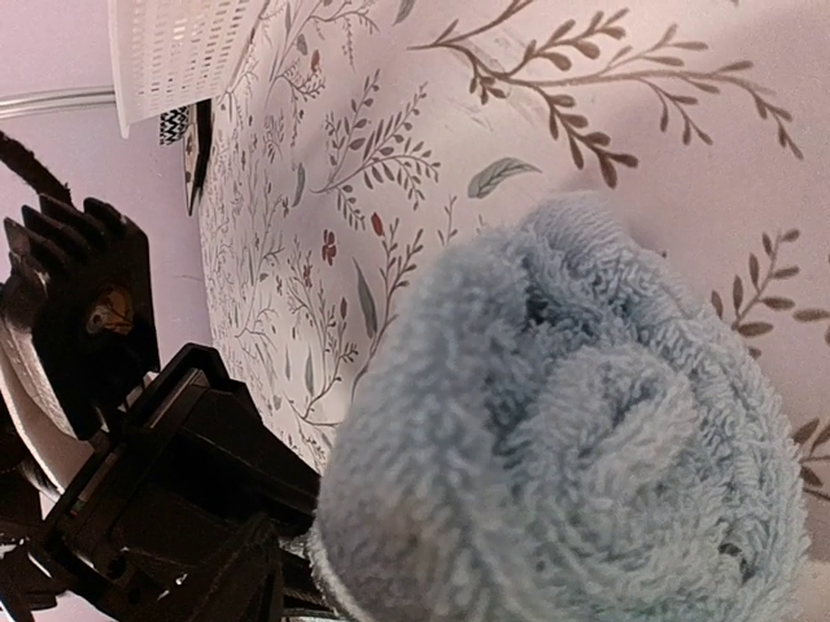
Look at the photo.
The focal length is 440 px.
Tapping the blue towel at (566, 450) on its left edge sends it which way, away from the centre or toward the centre of the image?
Answer: Away from the centre.
Which edge of the photo, right or left, is the basket at (177, 51) nearer to?
Answer: Left.
